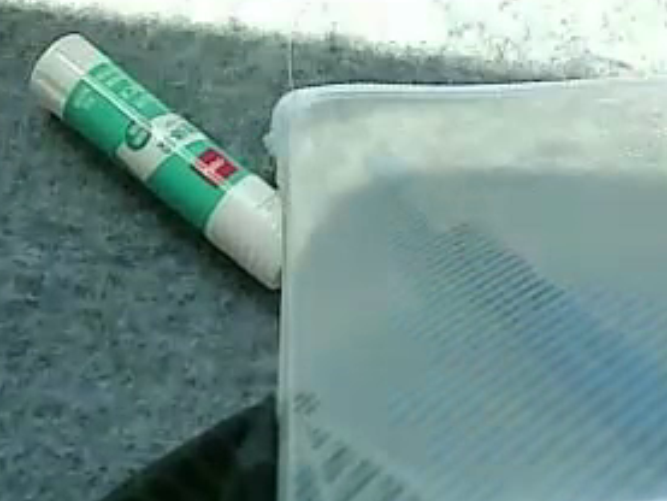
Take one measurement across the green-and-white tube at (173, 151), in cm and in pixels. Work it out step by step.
Physical size ≈ 1.9 cm
Endpoints: (147, 186), (194, 126)
Size in pixels = √((194 − 147)² + (186 − 126)²) = 76 px
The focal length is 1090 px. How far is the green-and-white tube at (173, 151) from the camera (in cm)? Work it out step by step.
Depth = focal length × physical size ÷ size in pixels = 1090 × 1.9 ÷ 76 = 27.2 cm
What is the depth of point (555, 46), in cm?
28.0
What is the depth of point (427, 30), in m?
0.28
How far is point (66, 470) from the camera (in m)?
0.27
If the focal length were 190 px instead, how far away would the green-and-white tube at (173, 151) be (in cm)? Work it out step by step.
Depth = focal length × physical size ÷ size in pixels = 190 × 1.9 ÷ 76 = 4.8 cm
